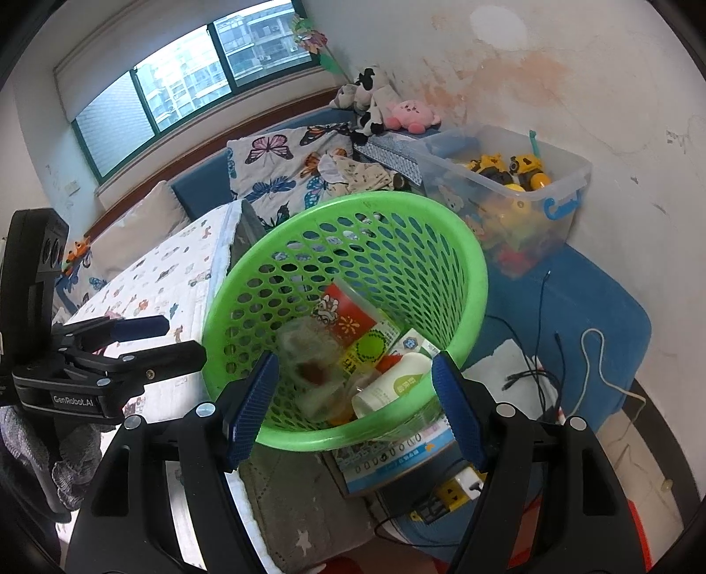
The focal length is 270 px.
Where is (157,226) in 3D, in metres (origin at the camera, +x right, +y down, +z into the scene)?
(-0.933, -0.274, 1.014)

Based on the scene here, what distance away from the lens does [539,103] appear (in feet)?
1.515

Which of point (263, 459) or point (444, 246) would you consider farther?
point (444, 246)

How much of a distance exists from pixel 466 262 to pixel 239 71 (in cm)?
220.0

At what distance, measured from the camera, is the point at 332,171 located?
3.431 feet

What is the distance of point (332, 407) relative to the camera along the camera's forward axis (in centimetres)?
28.2

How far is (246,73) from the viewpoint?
1.444 m

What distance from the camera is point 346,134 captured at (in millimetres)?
1133

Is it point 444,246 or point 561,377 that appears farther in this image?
point 561,377

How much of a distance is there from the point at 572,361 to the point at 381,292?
403mm

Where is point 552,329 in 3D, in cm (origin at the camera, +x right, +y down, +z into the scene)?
(40.6, 9.2, 44.7)

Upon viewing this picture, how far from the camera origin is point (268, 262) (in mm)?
321

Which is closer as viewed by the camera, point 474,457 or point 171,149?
point 474,457

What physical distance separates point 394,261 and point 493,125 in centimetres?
68.4

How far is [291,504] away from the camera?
17.4cm

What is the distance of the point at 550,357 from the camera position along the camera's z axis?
412 mm

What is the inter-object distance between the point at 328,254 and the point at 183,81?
84.46 inches

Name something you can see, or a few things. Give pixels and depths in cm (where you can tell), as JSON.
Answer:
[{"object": "white paper cup", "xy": [397, 384], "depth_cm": 25.7}, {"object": "printed booklet", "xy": [397, 459], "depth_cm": 33.8}, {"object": "clear toy bin", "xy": [507, 176]}, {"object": "clear plastic container", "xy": [308, 366]}, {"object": "green perforated basket", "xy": [353, 198], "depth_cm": 30.4}, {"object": "red printed packet", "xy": [348, 316], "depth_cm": 30.9}]
